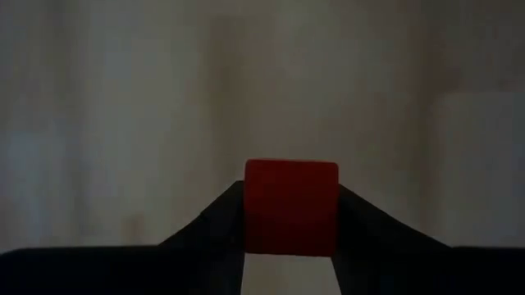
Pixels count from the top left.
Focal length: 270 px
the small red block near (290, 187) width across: 0.029 meters
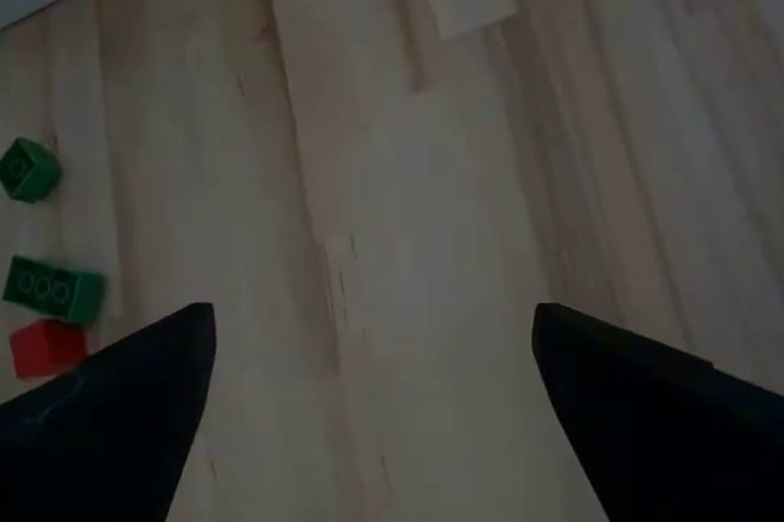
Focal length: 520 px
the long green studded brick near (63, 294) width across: 0.031 meters
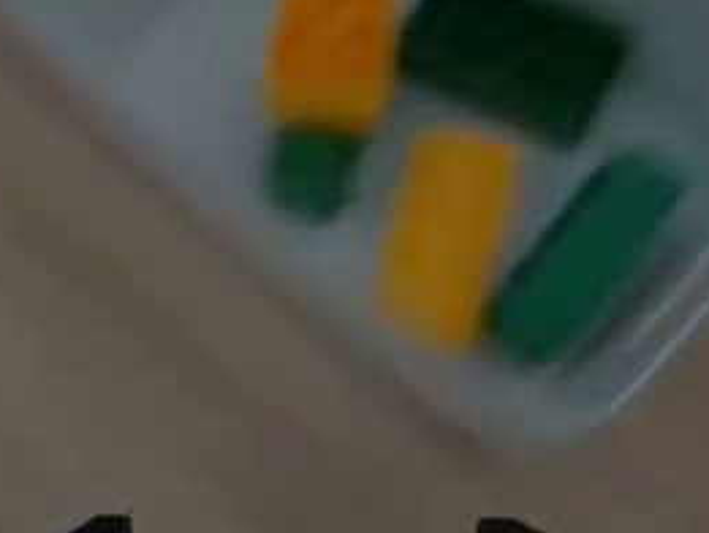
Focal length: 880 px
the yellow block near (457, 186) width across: 0.031 meters
